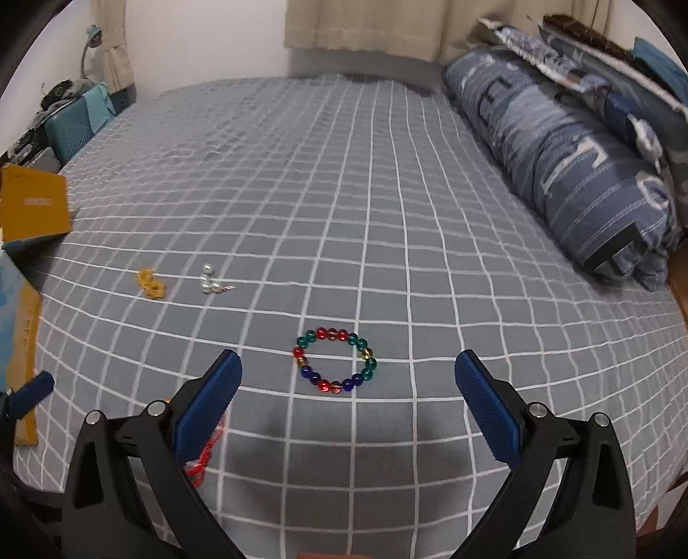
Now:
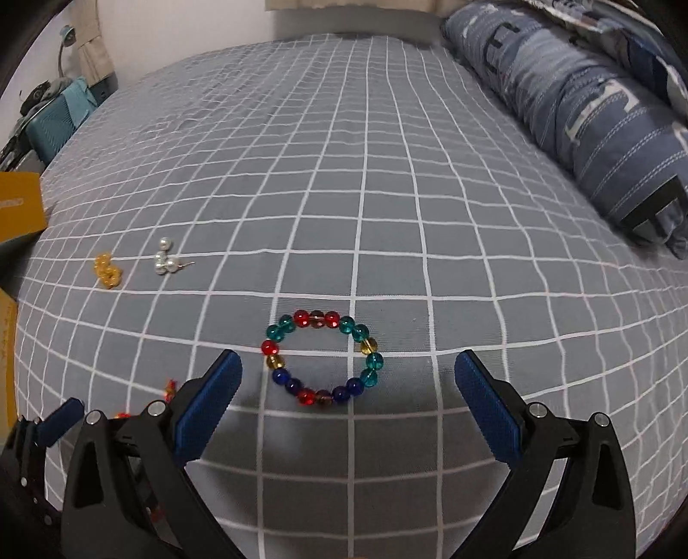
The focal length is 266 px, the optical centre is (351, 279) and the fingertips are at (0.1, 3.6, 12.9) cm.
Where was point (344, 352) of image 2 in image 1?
[350, 357]
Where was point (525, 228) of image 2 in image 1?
[489, 274]
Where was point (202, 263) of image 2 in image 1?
[242, 288]
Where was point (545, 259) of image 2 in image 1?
[502, 298]
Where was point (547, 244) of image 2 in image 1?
[506, 285]
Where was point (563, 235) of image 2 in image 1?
[523, 278]
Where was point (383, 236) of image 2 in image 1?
[380, 278]
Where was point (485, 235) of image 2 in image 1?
[456, 279]
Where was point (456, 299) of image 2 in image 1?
[429, 325]
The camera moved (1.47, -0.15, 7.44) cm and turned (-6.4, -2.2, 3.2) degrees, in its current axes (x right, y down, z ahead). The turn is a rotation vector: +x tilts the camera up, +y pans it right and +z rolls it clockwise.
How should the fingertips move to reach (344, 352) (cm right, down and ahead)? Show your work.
In image 1: (350, 357)
Lens distortion: small
Corrected for the turn = (350, 357) rotated by (6.4, 2.2, -3.2) degrees = (364, 325)
Shift in y = 325 - 352 = -27 px
Pixels from centre = 325 - 279 = 46 px
Depth = (focal length × move down - pixels from centre × move ahead) / shift = (266 × (-0.15) - 46 × 7.44) / (-27) = (-39.9 - 342.24) / (-27) = -382.14 / (-27) = 14.2 cm
Right of the camera = (x - centre x) × depth / focal length = (344 - 351) × 14.2 / 266 = -0.4 cm
Down from the camera = (y - centre y) × depth / focal length = (352 - 279) × 14.2 / 266 = 3.9 cm
Offset = (right, down, depth) - fingertips = (-0.4, 3.9, 14.2) - (0.1, 3.6, 12.9) = (-0.5, 0.3, 1.3) cm
Would closing now pinch that exact spot? maybe
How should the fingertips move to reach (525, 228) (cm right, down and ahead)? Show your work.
In image 1: (489, 274)
Lens distortion: too large to triangulate
Depth ≈ 20.5 cm
Right of the camera ≈ 16.2 cm
Down from the camera ≈ -4.7 cm
Offset = (right, down, depth) - fingertips = (16.2, -4.7, 20.5) - (0.1, 3.6, 12.9) = (16.1, -8.3, 7.6) cm
Would closing now pinch that exact spot? no
